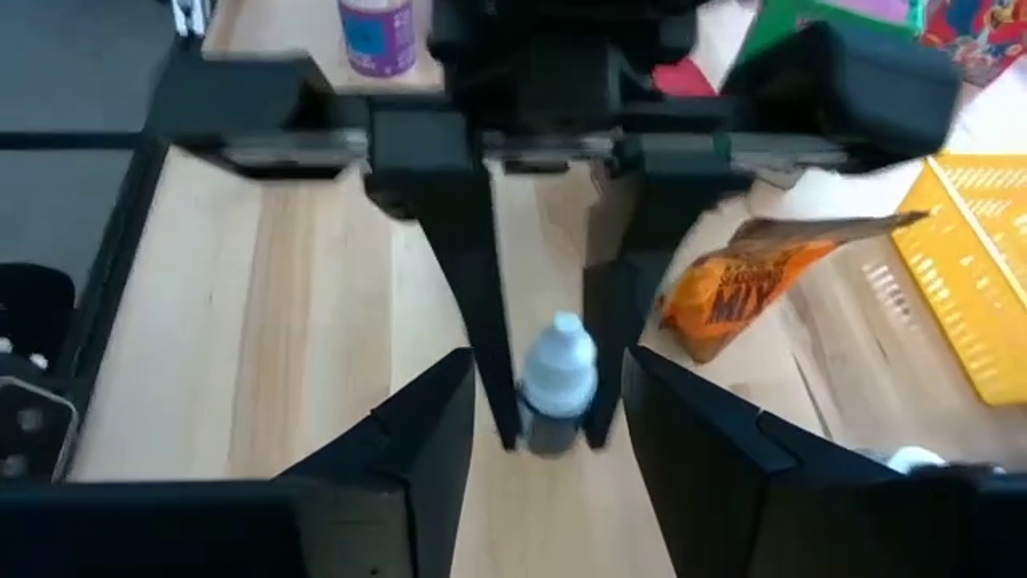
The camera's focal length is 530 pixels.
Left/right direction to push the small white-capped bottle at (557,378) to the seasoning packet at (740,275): right.
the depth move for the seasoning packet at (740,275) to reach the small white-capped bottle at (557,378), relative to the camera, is closer
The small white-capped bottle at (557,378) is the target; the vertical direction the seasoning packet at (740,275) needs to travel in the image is down.
